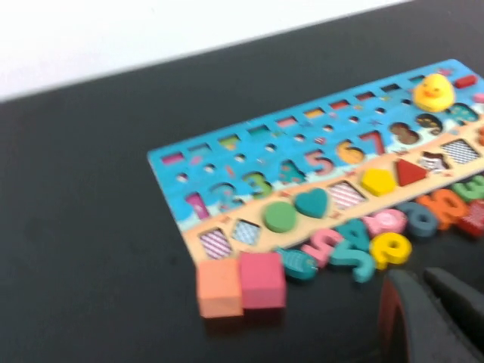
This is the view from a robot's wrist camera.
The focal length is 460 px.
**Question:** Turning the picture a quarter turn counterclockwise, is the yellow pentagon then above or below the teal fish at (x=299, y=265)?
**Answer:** above

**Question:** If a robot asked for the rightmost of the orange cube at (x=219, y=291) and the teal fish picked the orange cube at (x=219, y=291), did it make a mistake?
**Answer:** yes

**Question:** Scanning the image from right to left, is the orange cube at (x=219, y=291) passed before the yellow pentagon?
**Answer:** no

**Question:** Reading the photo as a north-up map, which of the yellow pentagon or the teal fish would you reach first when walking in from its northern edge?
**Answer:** the yellow pentagon

